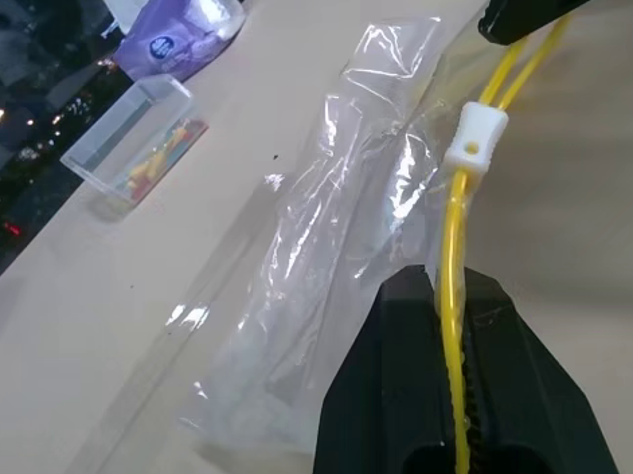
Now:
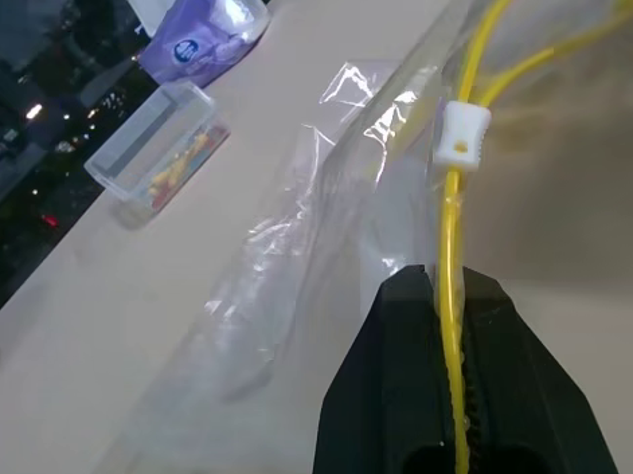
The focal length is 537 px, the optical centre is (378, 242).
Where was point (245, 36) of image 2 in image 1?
[221, 33]
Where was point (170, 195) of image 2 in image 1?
[148, 187]
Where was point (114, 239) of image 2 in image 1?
[91, 234]
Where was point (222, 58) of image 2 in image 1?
[198, 55]
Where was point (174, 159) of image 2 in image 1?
[152, 152]
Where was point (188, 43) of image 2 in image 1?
[164, 40]
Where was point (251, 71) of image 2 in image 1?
[228, 68]
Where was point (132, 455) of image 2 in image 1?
[124, 430]
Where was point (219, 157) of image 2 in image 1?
[199, 150]
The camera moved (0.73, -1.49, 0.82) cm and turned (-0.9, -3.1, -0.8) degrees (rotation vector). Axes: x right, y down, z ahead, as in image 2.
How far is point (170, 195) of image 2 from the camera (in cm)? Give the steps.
Same point in image 1: (148, 187)
Lens distortion: small
With the camera's turn undone = (148, 187) rotated by (0.9, 3.1, 0.8) degrees = (182, 177)
Parallax in y = 177 - 195 = -18 px
Pixels from centre = 177 - 242 = -65 px
Depth = (focal length * move down - pixels from centre * move ahead) / parallax = (537 * (-1.49) - (-65) * 0.82) / (-18) = (-800.13 - (-53.3)) / (-18) = -746.83 / (-18) = 41.5 cm
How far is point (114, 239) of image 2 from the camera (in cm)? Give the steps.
Same point in image 1: (91, 234)
Lens distortion: small
With the camera's turn undone = (91, 234) rotated by (0.9, 3.1, 0.8) degrees = (127, 222)
Parallax in y = 222 - 239 = -17 px
Pixels from centre = 222 - 242 = -20 px
Depth = (focal length * move down - pixels from centre * move ahead) / parallax = (537 * (-1.49) - (-20) * 0.82) / (-17) = (-800.13 - (-16.4)) / (-17) = -783.73 / (-17) = 46.1 cm
